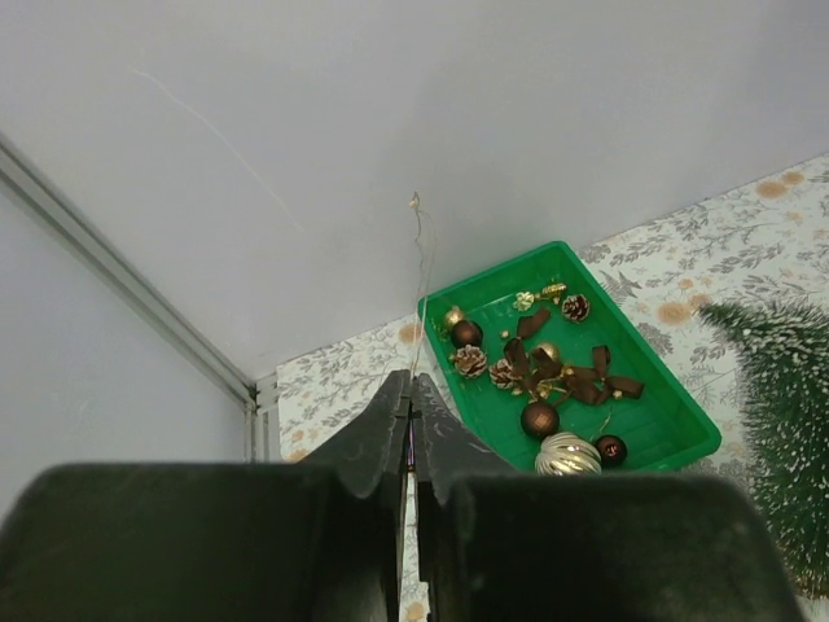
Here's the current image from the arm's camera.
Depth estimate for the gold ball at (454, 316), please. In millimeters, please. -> 769
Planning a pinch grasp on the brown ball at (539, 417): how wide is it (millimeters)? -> 45
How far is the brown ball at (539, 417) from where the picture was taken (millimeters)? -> 617
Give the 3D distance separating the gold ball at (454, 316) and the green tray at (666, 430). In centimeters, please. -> 32.5
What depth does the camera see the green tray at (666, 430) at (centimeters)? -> 59.9
